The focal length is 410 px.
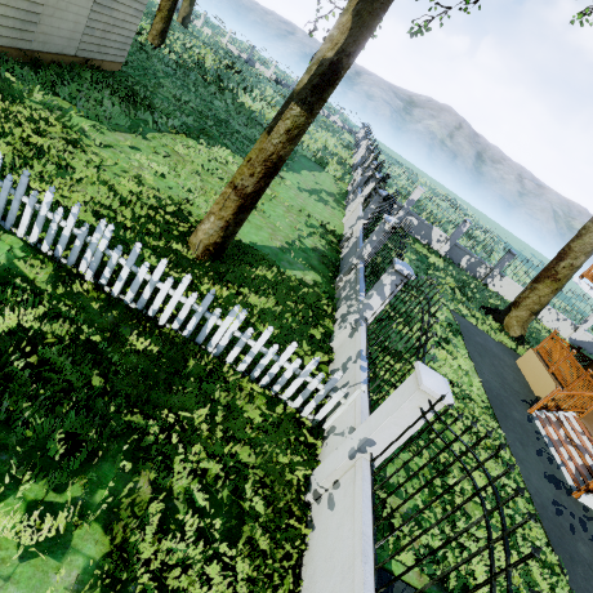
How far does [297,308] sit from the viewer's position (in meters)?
9.03

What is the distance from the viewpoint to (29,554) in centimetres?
373

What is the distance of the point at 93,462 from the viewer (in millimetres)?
4596

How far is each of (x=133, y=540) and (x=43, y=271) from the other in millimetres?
3618

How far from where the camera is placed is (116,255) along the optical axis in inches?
231

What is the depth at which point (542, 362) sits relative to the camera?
1519 cm

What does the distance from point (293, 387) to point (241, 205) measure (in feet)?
11.4

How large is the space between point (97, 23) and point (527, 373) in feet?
62.5

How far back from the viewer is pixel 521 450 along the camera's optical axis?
424 inches

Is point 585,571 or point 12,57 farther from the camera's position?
point 12,57

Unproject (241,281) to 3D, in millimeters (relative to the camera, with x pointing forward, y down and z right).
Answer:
(8335, -331, -1120)

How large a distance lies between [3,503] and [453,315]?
15452mm

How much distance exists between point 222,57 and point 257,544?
131 feet

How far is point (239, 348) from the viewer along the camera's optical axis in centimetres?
630

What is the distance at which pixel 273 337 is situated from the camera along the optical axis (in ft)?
25.2

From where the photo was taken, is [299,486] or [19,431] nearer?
[19,431]

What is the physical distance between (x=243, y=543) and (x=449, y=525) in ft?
12.9

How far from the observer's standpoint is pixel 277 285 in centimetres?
942

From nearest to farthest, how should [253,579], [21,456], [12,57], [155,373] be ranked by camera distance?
[21,456] < [253,579] < [155,373] < [12,57]

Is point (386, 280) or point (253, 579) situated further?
point (386, 280)

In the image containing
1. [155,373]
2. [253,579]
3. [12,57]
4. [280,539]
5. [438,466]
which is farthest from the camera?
[12,57]

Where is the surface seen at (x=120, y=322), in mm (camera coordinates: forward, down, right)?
(5921, 358, -2538)

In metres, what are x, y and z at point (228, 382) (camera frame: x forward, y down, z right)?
(6.31, 1.26, -1.03)
